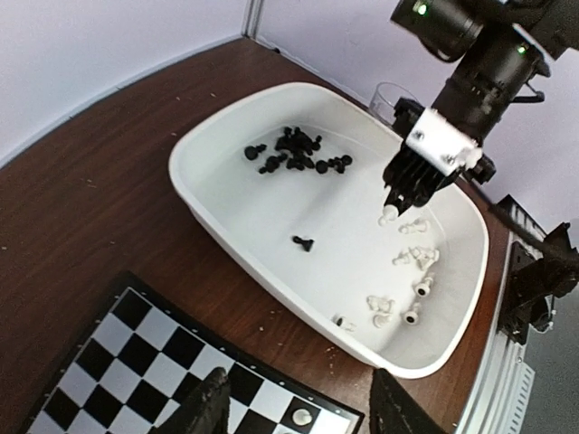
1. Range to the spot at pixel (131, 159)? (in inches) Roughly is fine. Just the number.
14
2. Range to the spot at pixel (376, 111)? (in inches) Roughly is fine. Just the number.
18
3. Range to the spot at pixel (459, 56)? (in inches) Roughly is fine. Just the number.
8
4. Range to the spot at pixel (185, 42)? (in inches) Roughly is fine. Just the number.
20
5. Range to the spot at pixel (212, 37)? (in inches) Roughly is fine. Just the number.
22
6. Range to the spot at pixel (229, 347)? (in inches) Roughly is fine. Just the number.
11
